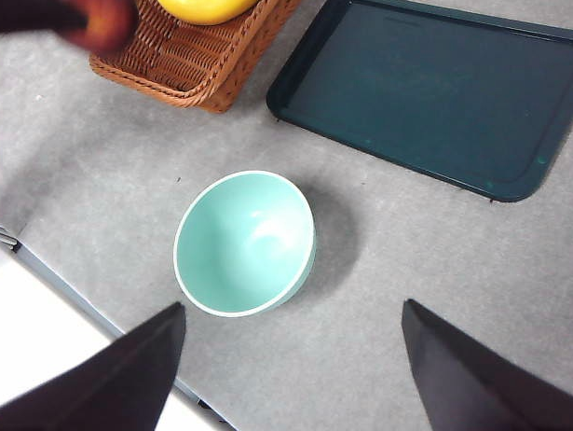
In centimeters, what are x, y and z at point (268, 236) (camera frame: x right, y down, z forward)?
(-1.6, 1.9, 38.2)

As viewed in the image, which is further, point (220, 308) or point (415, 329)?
point (220, 308)

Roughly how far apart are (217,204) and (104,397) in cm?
28.1

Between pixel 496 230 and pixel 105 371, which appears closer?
pixel 105 371

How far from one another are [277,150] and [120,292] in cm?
20.8

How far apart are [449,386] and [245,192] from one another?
0.286m

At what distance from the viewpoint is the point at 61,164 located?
1.694ft

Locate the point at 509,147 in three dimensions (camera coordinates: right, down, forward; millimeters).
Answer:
(177, -54, 333)

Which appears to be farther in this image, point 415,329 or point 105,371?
point 415,329

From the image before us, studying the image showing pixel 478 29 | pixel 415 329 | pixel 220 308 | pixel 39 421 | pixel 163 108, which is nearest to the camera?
pixel 39 421

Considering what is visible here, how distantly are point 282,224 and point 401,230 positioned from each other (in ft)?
0.343

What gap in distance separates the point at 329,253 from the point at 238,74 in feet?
0.692

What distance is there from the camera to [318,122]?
1.320 ft

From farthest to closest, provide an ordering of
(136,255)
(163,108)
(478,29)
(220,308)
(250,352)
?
1. (163,108)
2. (136,255)
3. (478,29)
4. (250,352)
5. (220,308)

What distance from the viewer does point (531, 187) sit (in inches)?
12.40

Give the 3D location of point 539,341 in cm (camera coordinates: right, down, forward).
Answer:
(17.1, 8.5, 28.2)

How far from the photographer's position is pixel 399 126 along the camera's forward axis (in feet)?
1.225

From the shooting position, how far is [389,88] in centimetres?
39.2

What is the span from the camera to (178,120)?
476mm

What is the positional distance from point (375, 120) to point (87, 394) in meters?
0.351

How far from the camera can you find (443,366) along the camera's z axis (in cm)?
9.4

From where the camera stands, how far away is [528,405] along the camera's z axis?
0.070 meters

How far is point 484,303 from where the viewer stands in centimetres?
30.2
